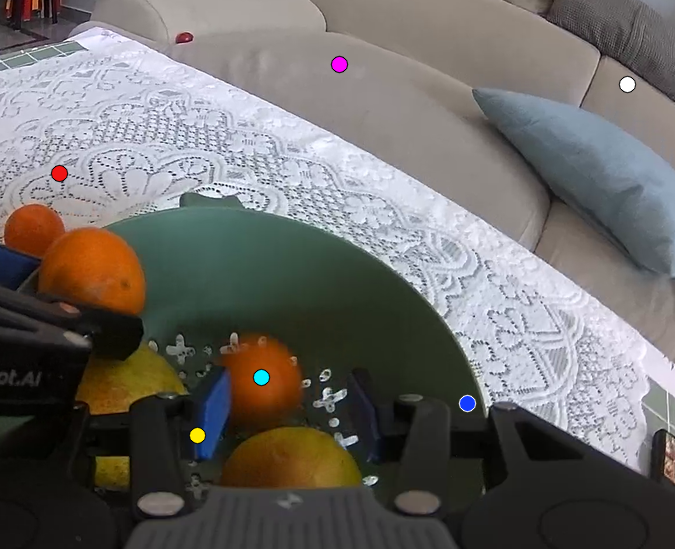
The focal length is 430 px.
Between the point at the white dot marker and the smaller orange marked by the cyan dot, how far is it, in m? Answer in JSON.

{"value_m": 1.201}

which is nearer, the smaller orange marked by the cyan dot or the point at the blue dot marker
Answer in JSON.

{"value": "smaller orange marked by the cyan dot"}

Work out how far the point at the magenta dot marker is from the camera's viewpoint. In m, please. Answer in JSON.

{"value_m": 0.738}

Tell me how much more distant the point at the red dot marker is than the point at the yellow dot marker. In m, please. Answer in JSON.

{"value_m": 0.229}

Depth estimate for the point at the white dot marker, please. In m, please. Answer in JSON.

{"value_m": 0.878}

